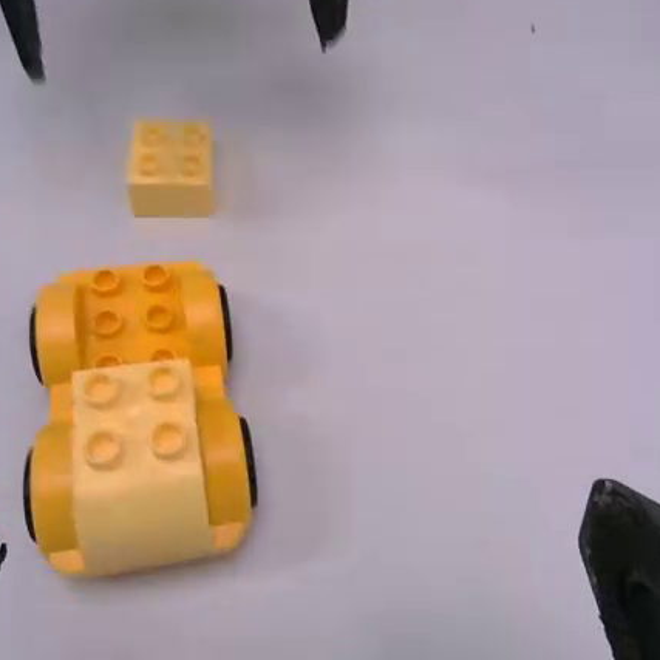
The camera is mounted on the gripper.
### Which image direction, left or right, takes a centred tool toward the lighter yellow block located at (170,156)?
left

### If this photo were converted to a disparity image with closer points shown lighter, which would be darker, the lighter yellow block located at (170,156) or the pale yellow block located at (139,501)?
the lighter yellow block

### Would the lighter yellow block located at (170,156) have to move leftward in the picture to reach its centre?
no

